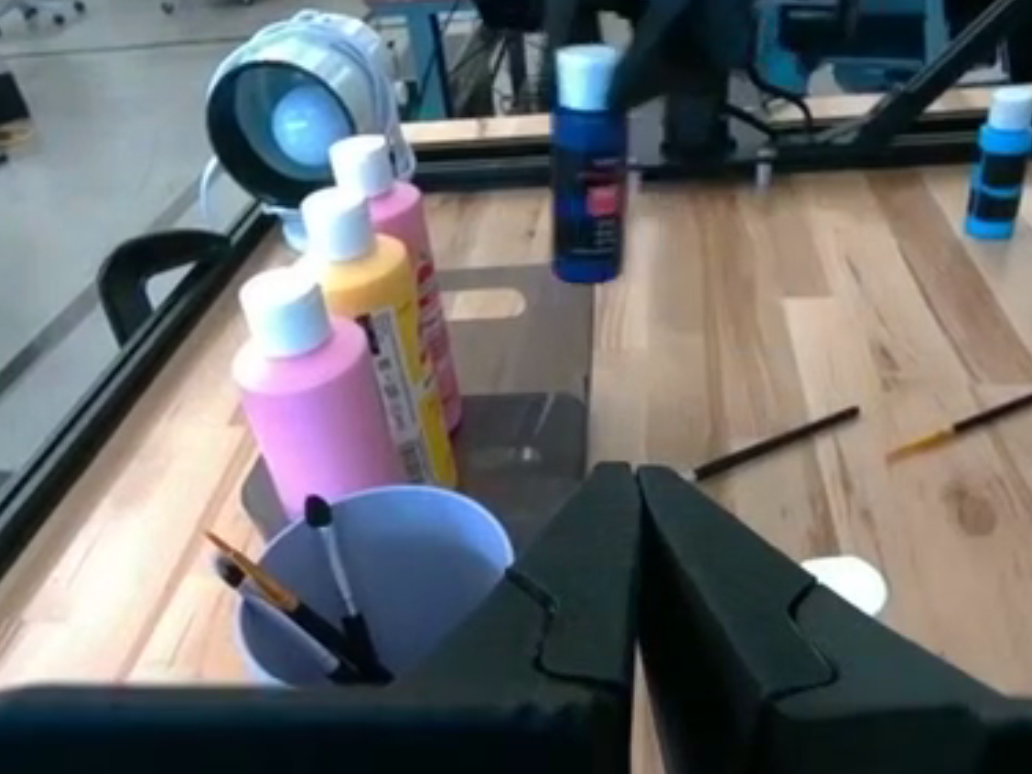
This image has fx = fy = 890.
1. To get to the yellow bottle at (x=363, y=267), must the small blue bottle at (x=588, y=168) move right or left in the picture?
left
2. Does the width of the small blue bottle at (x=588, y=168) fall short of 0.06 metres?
Yes
